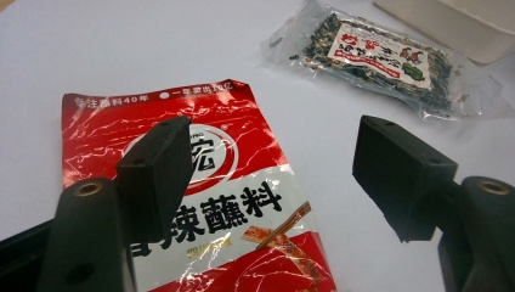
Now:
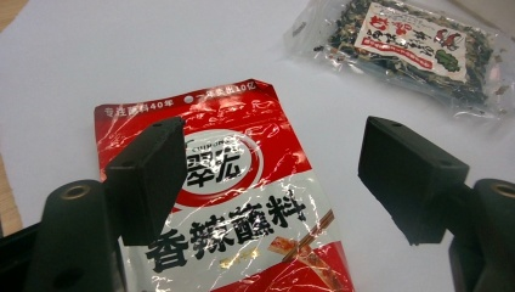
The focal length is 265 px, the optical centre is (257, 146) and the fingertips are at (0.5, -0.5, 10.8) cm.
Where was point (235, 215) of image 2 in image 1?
[206, 206]
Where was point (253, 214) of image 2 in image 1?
[226, 205]
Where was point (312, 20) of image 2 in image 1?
[288, 35]
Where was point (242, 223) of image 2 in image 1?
[214, 213]
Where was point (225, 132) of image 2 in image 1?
[200, 126]
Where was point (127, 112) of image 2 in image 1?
[98, 104]
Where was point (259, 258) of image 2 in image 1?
[231, 247]
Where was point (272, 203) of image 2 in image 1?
[247, 194]
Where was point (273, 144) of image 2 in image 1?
[249, 139]
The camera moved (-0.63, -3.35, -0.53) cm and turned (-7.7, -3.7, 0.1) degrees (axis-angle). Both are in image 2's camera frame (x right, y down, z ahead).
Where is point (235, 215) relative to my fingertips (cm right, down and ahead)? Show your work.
Same point in image 1: (206, 206)
Lens distortion: small
Corrected for the turn = (206, 206) rotated by (7.7, 3.7, -0.1) degrees = (225, 169)
Parallax in y = 169 - 215 = -46 px
Pixels from centre = 169 - 146 = 23 px
Depth = (focal length * move down - pixels from centre * move ahead) / parallax = (265 * (-3.35) - 23 * (-0.53)) / (-46) = (-887.75 - (-12.19)) / (-46) = -875.56 / (-46) = 19.0 cm
Right of the camera = (x - centre x) * depth / focal length = (235 - 257) * 19.0 / 265 = -1.6 cm
Down from the camera = (y - centre y) * depth / focal length = (215 - 146) * 19.0 / 265 = 4.9 cm
From the fingertips = (right, down, depth) - fingertips = (-1.6, 4.9, 19.0) - (0.5, -0.5, 10.8) = (-2.1, 5.4, 8.2) cm
Between the fingers? no
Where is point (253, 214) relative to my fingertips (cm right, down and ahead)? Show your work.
Same point in image 1: (226, 205)
Lens distortion: small
Corrected for the turn = (226, 205) rotated by (7.7, 3.7, -0.1) degrees = (244, 168)
Parallax in y = 168 - 214 = -46 px
Pixels from centre = 168 - 146 = 22 px
Depth = (focal length * move down - pixels from centre * move ahead) / parallax = (265 * (-3.35) - 22 * (-0.53)) / (-46) = (-887.75 - (-11.66)) / (-46) = -876.09 / (-46) = 19.0 cm
Right of the camera = (x - centre x) * depth / focal length = (253 - 257) * 19.0 / 265 = -0.3 cm
Down from the camera = (y - centre y) * depth / focal length = (214 - 146) * 19.0 / 265 = 4.9 cm
From the fingertips = (right, down, depth) - fingertips = (-0.3, 4.9, 19.0) - (0.5, -0.5, 10.8) = (-0.8, 5.4, 8.2) cm
Between the fingers? no
